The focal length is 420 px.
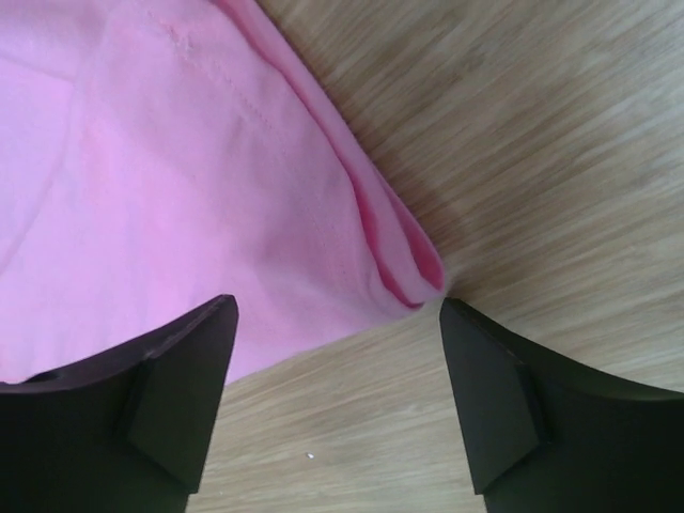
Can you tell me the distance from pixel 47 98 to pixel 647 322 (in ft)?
0.805

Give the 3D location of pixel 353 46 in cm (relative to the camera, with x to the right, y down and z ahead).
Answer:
(0.3, -6.2, 12.3)

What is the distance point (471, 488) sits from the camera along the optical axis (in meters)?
0.193

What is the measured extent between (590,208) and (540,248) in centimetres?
1.8

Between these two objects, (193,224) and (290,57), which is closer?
(290,57)

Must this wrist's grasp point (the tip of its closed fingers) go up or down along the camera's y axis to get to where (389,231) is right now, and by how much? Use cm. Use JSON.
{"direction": "up", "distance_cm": 2.6}

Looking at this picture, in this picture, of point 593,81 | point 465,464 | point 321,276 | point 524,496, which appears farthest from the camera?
point 465,464

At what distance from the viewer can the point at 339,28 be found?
4.81 inches

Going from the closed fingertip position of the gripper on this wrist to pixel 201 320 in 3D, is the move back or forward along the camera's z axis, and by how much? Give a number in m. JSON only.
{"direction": "back", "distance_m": 0.036}

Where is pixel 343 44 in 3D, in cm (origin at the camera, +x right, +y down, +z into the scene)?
(0.0, -6.3, 12.4)

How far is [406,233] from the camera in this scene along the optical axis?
0.452 feet

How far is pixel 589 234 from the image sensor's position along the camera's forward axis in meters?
0.122

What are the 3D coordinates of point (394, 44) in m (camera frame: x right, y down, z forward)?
(0.015, -0.060, 0.118)

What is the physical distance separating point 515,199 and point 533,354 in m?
0.053

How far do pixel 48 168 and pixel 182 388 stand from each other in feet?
0.545

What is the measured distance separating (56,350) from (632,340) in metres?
0.336

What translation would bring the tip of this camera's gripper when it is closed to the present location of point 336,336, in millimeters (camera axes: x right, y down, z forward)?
(0, 15, 21)

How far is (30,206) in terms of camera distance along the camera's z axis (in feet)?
0.735

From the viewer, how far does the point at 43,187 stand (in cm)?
21.2

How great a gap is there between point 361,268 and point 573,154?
7.1 centimetres

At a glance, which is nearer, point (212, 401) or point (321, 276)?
point (212, 401)

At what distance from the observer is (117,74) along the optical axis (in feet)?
0.504

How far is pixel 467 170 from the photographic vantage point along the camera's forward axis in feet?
0.416

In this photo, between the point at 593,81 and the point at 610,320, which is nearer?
the point at 593,81

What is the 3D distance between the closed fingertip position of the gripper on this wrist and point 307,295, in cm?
1.7

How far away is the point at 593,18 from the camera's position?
9.9 cm

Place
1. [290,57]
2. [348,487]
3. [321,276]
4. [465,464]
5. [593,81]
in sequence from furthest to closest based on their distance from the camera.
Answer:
1. [348,487]
2. [465,464]
3. [321,276]
4. [290,57]
5. [593,81]
